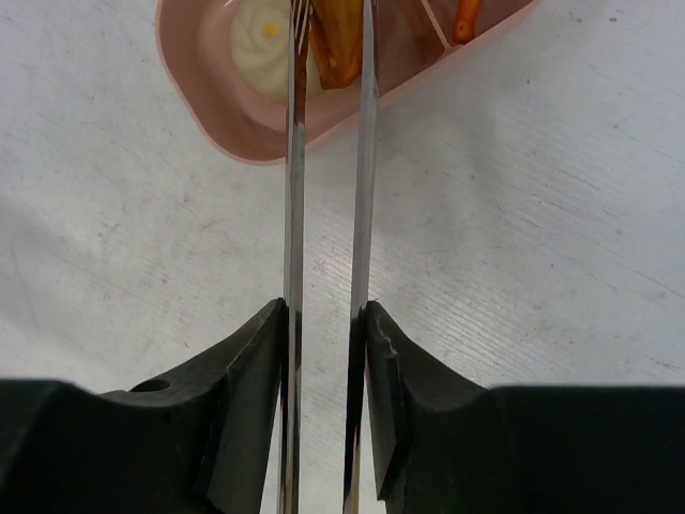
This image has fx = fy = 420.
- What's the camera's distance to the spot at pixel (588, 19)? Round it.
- That's 20 centimeters.
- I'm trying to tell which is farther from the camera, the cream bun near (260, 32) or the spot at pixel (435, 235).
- I think the spot at pixel (435, 235).
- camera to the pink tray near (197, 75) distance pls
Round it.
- Maybe 22 centimeters.
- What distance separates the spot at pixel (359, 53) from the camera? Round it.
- Roughly 18 centimeters from the viewpoint.
